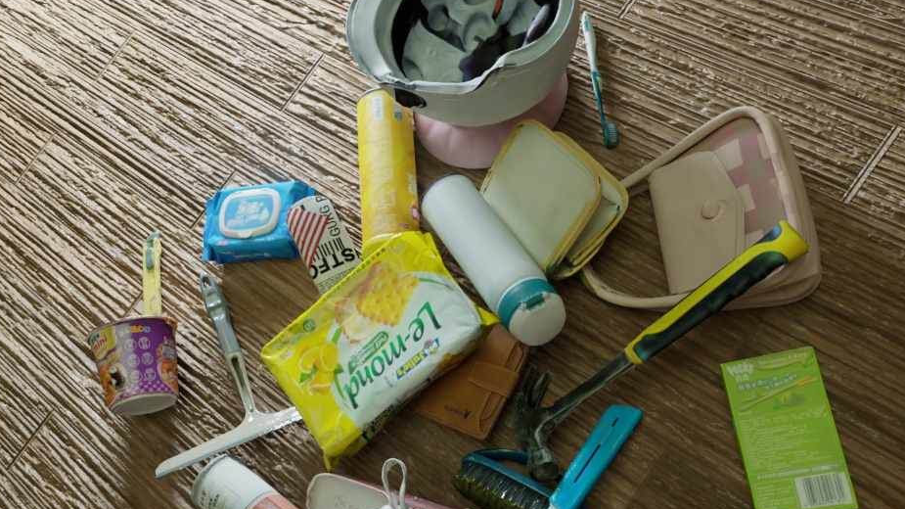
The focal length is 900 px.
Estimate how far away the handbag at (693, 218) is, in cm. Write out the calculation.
Edges: (581, 270), (822, 270)
Actual size across the line of sight: about 24.7 cm
Apparent size = 822 - 581 = 241 px
Distance = focal length * actual size / apparent size = 900 * 24.7 / 241 = 92.2 cm
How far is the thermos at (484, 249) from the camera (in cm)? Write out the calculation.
Edges: (434, 180), (552, 338)
Actual size across the line of sight: about 20.7 cm
Apparent size = sqrt((552 - 434)^2 + (338 - 180)^2) = 197 px
Distance = focal length * actual size / apparent size = 900 * 20.7 / 197 = 94.6 cm
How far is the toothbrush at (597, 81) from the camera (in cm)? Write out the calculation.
Edges: (583, 12), (613, 147)
Actual size across the line of sight: about 16.1 cm
Apparent size = sqrt((613 - 583)^2 + (147 - 12)^2) = 138 px
Distance = focal length * actual size / apparent size = 900 * 16.1 / 138 = 105.0 cm
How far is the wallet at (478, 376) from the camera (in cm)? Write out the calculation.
Edges: (502, 326), (447, 427)
Actual size across the line of sight: about 12.3 cm
Apparent size = sqrt((502 - 447)^2 + (427 - 326)^2) = 115 px
Distance = focal length * actual size / apparent size = 900 * 12.3 / 115 = 96.3 cm
